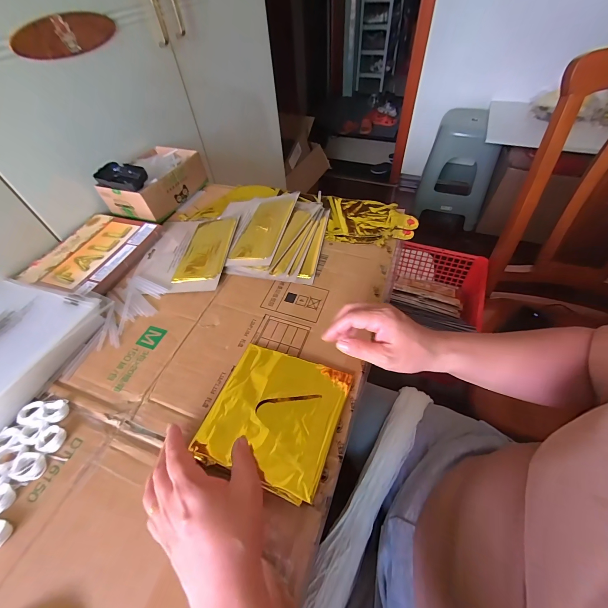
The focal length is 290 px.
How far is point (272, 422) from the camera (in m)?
0.325
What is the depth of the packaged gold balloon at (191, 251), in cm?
51.0
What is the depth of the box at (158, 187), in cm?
61.2
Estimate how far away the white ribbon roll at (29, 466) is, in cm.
30.8
